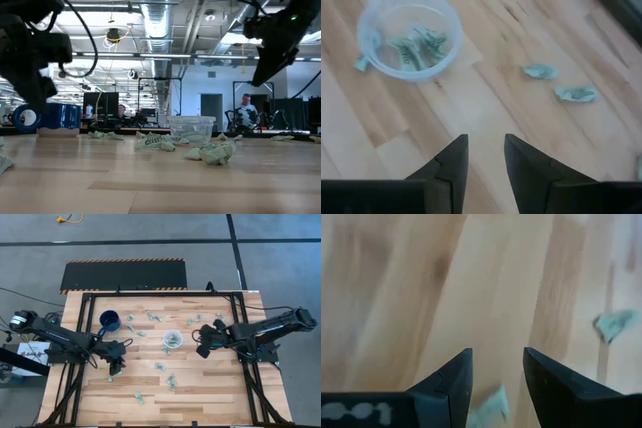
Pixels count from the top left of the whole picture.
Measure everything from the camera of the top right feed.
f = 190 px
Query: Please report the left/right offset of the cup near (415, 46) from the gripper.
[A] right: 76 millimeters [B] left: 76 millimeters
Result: [B]
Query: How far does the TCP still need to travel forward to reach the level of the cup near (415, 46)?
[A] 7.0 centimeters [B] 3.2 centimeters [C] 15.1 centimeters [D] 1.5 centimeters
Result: [C]
